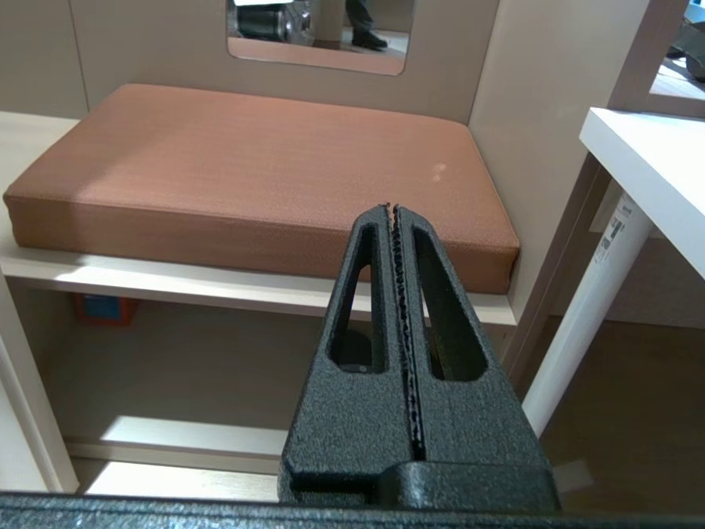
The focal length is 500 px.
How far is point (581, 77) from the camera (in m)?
0.552
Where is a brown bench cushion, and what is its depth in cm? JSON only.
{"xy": [244, 160], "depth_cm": 76.4}
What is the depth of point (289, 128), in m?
0.880
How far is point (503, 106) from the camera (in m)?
0.813
